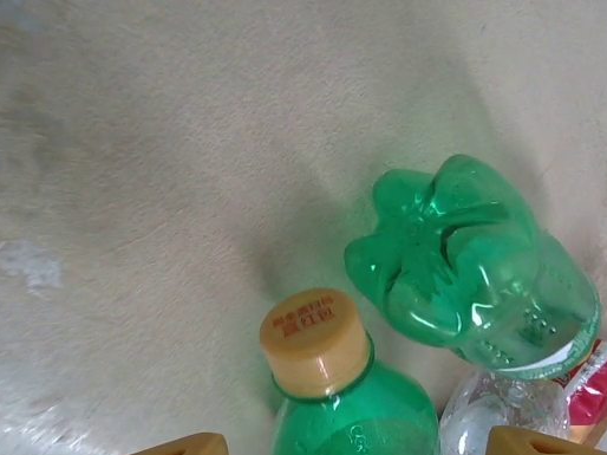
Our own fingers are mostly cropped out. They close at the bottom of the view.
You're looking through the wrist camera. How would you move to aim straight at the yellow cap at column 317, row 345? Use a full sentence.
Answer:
For the TCP to aim directly at the yellow cap at column 317, row 345, the required in-plane correction is 0.4 inches to the left and 0.1 inches up.
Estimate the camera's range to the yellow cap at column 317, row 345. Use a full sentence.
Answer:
The camera's distance to the yellow cap at column 317, row 345 comes out to 4.9 inches.
